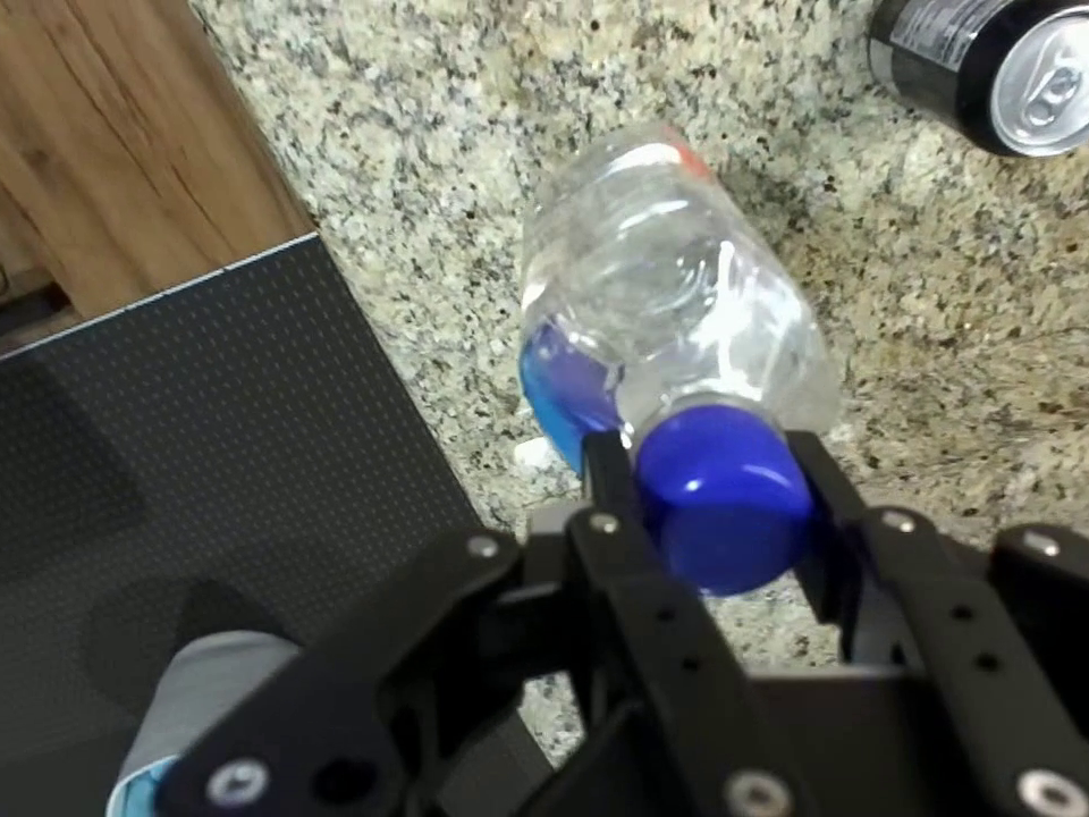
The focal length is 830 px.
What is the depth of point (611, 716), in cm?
9.1
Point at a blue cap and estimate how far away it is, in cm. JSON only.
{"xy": [720, 480], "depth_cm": 14.1}
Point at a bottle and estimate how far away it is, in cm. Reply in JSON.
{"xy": [675, 359], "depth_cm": 17.4}
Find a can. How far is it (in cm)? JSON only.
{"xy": [1013, 66], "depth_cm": 31.2}
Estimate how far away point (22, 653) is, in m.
1.809
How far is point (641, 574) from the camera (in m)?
0.110
